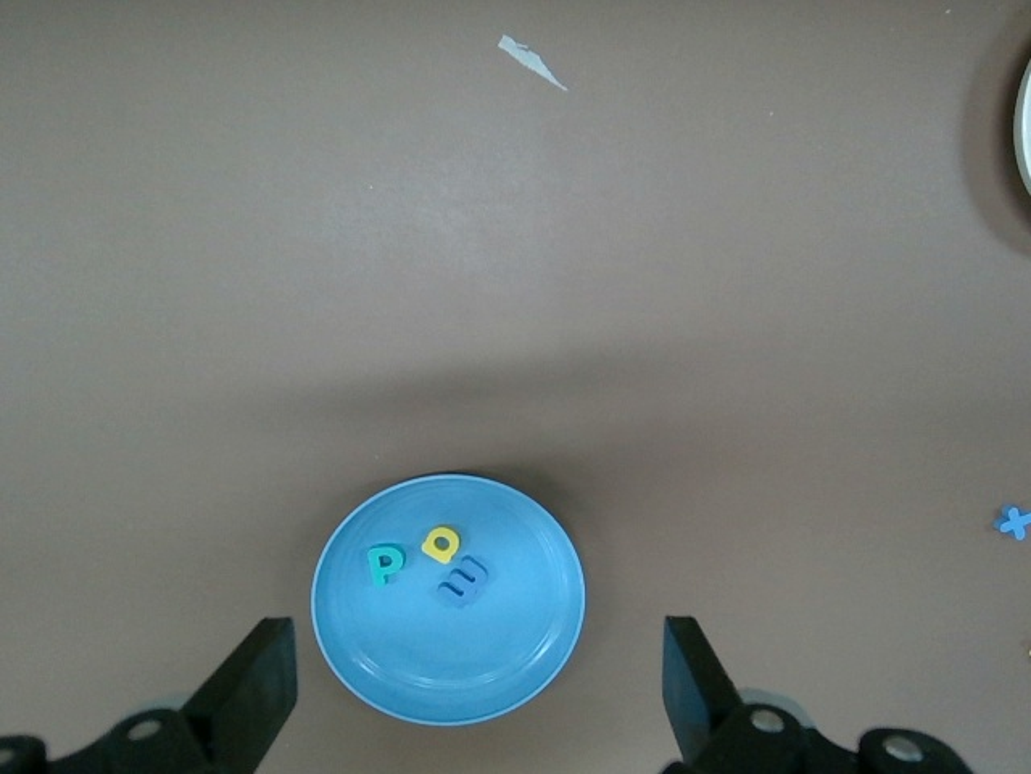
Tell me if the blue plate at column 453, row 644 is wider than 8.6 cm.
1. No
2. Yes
2.
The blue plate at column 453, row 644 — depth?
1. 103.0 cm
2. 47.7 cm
2.
